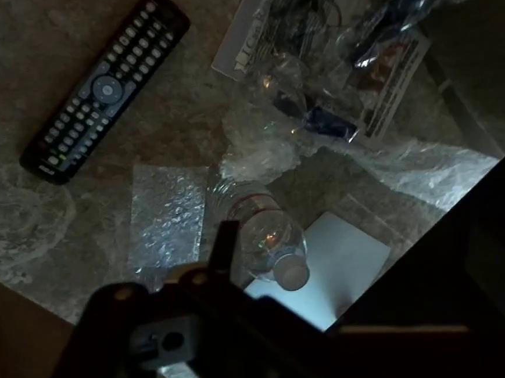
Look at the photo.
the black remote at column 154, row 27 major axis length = 21.0 centimeters.
